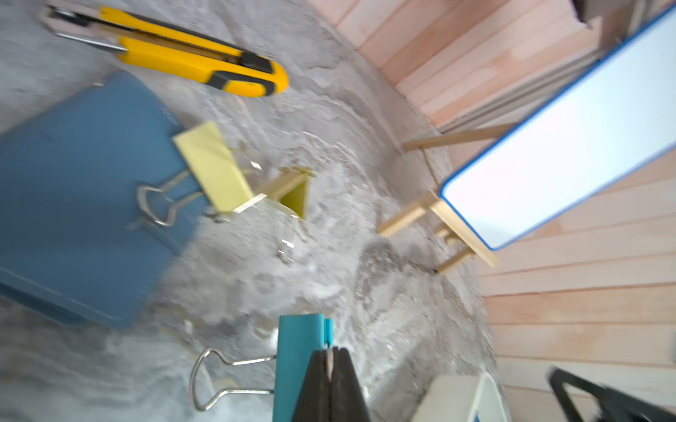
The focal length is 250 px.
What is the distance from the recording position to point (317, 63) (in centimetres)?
31.5

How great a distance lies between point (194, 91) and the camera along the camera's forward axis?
180 millimetres

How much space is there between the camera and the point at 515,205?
0.33 meters

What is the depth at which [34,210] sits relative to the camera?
9.3 cm

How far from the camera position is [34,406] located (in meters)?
0.09

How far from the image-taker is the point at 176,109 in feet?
0.55

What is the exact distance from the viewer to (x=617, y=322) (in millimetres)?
529

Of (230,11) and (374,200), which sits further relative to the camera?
(374,200)

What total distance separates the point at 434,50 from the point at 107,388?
0.61m

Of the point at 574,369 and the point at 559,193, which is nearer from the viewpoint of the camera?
the point at 559,193

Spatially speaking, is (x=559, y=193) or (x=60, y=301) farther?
(x=559, y=193)

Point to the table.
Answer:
(385, 296)

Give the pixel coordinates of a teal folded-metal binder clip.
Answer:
(297, 354)

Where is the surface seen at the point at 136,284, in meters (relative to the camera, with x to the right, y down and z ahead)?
(-0.095, 0.033, 0.114)

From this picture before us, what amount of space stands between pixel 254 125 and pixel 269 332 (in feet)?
0.51

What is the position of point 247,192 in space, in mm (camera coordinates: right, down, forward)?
(-57, -11, 157)

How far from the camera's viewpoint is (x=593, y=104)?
242mm

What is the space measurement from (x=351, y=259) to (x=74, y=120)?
0.740 feet

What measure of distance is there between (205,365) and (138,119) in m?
0.13
